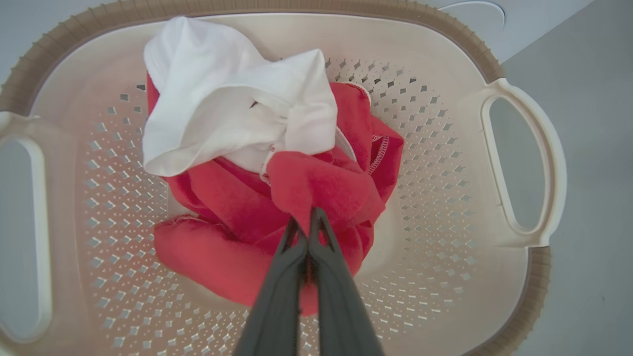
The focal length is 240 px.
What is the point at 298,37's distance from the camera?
0.176m

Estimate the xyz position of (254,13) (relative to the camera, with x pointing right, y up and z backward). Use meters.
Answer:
(-0.041, 0.116, -0.155)

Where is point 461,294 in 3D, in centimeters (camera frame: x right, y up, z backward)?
(10.9, -8.1, -18.0)

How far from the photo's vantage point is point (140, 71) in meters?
0.154

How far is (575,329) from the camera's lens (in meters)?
0.357

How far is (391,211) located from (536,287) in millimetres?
144

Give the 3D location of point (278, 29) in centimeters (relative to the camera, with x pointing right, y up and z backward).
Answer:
(-2.7, 11.3, -16.7)

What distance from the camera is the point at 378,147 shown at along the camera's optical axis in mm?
236

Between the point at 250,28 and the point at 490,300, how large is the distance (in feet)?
0.827

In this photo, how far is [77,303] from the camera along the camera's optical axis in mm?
122

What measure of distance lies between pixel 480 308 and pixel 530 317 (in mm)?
28

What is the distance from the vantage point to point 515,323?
0.148 meters

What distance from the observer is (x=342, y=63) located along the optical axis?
0.202 meters

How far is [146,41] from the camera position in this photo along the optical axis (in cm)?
14.7

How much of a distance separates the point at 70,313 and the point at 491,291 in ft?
0.847

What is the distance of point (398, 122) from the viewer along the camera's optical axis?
0.254 m
